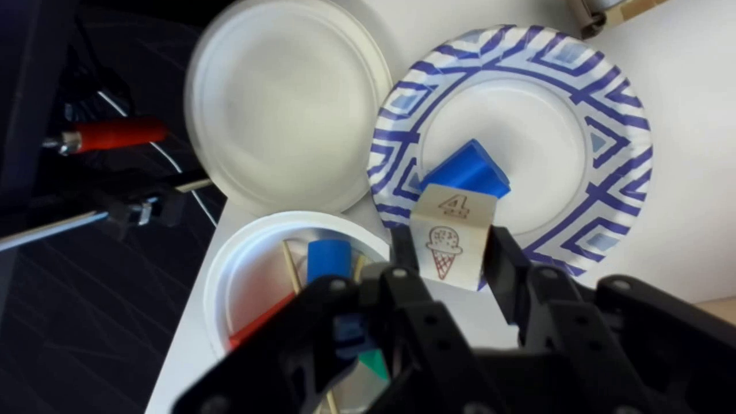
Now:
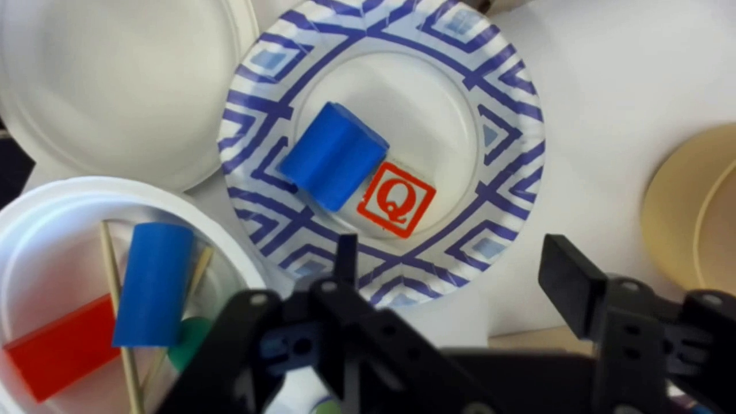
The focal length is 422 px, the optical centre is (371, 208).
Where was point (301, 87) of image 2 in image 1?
[426, 116]
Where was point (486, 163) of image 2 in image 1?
[595, 166]
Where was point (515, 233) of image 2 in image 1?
[627, 228]
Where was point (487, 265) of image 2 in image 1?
[602, 257]
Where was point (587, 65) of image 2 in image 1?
[690, 66]
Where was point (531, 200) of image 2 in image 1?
[641, 199]
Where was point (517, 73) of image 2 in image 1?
[623, 91]
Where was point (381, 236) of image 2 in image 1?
hidden
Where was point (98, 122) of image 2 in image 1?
[269, 163]
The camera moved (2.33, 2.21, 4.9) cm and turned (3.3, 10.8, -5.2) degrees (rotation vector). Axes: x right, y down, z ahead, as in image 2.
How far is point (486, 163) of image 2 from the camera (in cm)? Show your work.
Same point in image 1: (595, 166)
Lens distortion: small
Without the rotation = (595, 166) rotated by (-3.3, -10.8, 5.2) degrees = (502, 208)
Shift in y = 208 − 163 = 45 px
Pixels from centre = 208 − 208 = 0 px
Depth = (focal length × move down − pixels from centre × move ahead) / shift = (422 × 2.21 − 0 × 4.9) / 45 = (932.62 − 0) / 45 = 932.62 / 45 = 20.7 cm
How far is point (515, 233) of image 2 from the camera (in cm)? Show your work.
Same point in image 1: (627, 228)
Lens distortion: small
Without the rotation = (627, 228) rotated by (-3.3, -10.8, 5.2) degrees = (526, 268)
Shift in y = 268 − 233 = 35 px
Pixels from centre = 268 − 208 = 60 px
Depth = (focal length × move down − pixels from centre × move ahead) / shift = (422 × 2.21 − 60 × 4.9) / 35 = (932.62 − 294) / 35 = 638.62 / 35 = 18.2 cm
